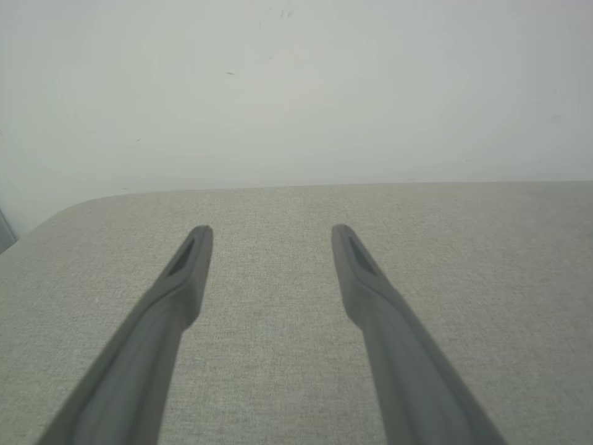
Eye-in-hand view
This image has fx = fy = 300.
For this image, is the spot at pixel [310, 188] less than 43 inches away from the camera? Yes
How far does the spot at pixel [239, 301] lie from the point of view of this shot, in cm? 27.0 centimeters
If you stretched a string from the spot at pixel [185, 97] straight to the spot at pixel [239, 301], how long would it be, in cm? 47.2 centimeters
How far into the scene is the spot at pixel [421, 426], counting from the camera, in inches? 2.1 inches
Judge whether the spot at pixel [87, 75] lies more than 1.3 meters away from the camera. No
